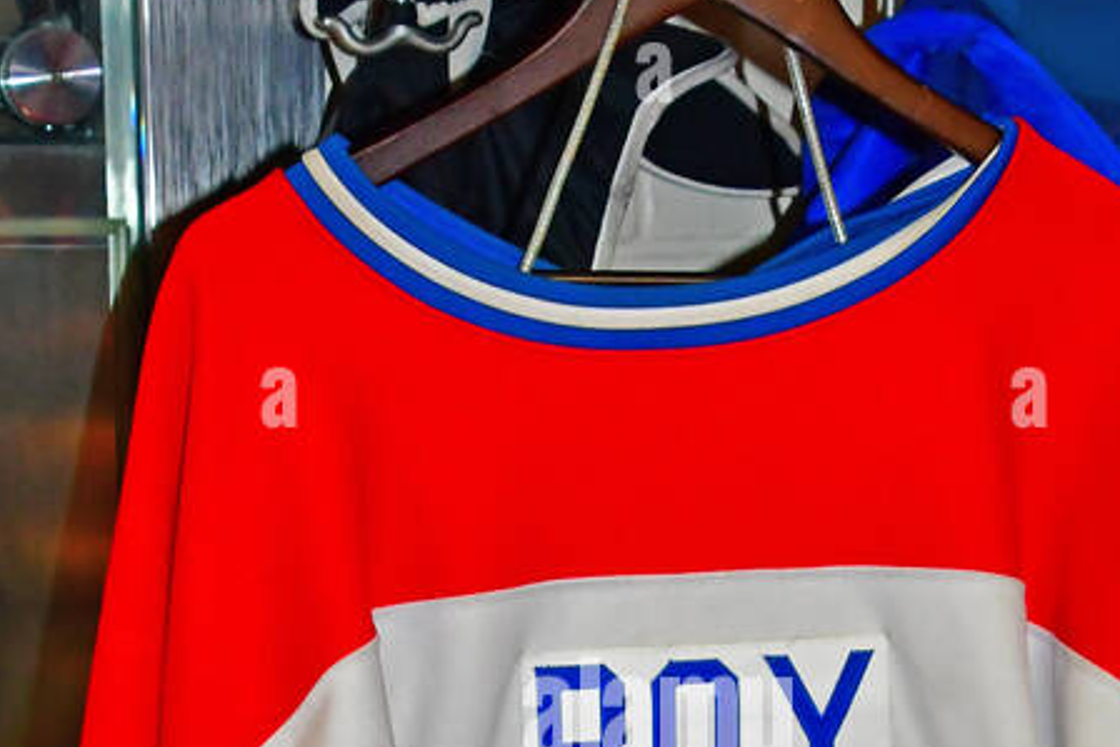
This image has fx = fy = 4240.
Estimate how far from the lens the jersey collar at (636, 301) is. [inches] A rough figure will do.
77 in
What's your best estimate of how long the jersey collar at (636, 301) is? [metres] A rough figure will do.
0.29 m
